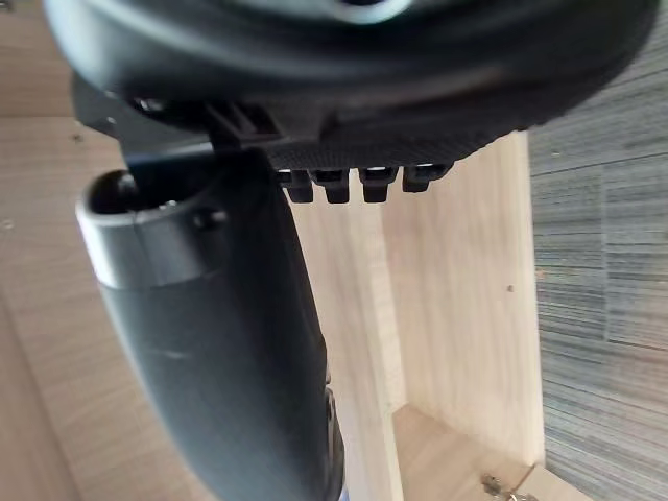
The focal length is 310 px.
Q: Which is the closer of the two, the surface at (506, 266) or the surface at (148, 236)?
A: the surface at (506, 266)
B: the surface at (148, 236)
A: B: the surface at (148, 236)
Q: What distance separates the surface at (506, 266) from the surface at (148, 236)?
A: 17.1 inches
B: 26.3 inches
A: B: 26.3 inches
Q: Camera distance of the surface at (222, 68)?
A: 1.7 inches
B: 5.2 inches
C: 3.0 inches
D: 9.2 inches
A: A: 1.7 inches
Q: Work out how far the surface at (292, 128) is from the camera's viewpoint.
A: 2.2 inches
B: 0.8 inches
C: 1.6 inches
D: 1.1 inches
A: A: 2.2 inches
